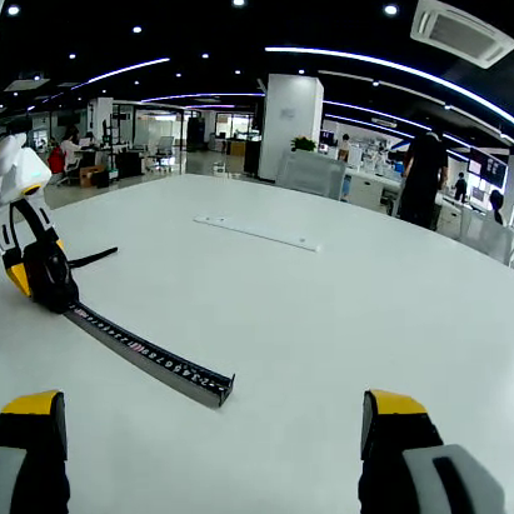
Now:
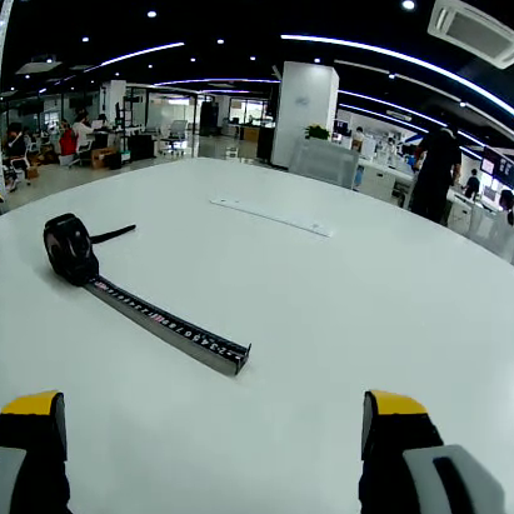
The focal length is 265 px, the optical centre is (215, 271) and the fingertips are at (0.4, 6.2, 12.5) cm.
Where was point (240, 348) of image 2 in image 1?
[224, 379]
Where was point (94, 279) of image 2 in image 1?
[74, 306]
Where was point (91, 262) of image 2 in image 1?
[71, 287]
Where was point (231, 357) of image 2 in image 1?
[214, 389]
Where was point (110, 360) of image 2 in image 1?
[89, 392]
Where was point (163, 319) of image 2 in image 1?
[142, 348]
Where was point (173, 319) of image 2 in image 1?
[153, 348]
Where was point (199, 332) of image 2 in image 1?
[180, 362]
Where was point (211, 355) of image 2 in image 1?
[193, 387]
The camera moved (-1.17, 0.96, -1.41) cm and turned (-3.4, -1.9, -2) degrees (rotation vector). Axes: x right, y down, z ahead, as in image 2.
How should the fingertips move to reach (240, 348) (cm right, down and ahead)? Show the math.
Match in image 1: (224, 379)
Lens distortion: too large to triangulate
Depth by eye ≈ 23.6 cm
Right of the camera ≈ 2.3 cm
Down from the camera ≈ 7.0 cm
Offset = (right, down, depth) - fingertips = (2.3, 7.0, 23.6) - (0.4, 6.2, 12.5) = (1.9, 0.8, 11.1) cm
Between the fingers? no
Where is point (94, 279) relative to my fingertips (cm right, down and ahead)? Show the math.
Match in image 1: (74, 306)
Lens distortion: too large to triangulate
Depth by eye ≈ 32.2 cm
Right of the camera ≈ -16.0 cm
Down from the camera ≈ 1.0 cm
Offset = (right, down, depth) - fingertips = (-16.0, 1.0, 32.2) - (0.4, 6.2, 12.5) = (-16.4, -5.2, 19.7) cm
Between the fingers? no
